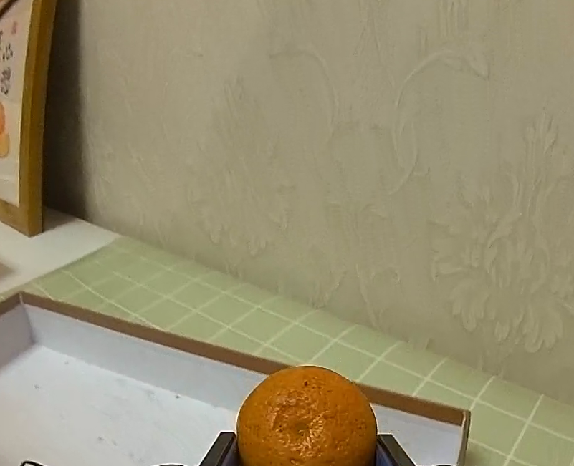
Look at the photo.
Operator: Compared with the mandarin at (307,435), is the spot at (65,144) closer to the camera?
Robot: No.
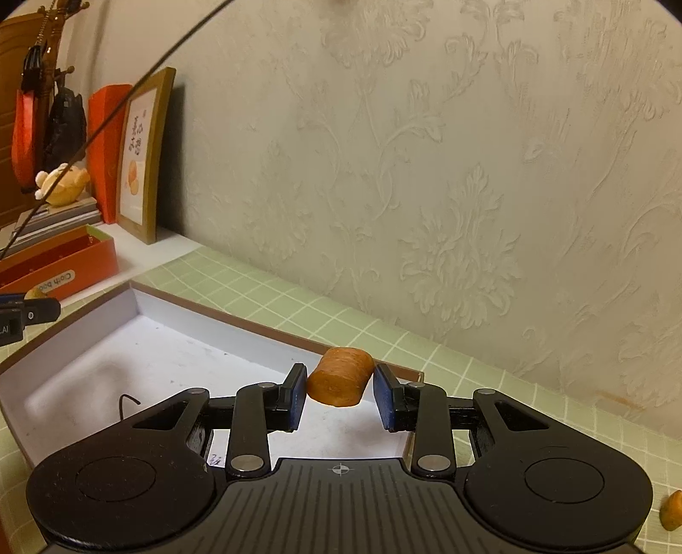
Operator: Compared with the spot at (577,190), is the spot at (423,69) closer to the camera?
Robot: No.
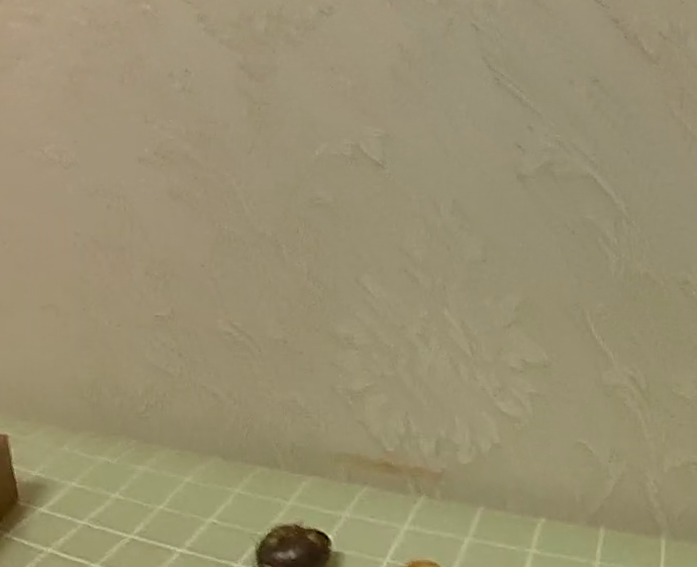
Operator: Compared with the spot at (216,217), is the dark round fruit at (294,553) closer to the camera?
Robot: Yes.
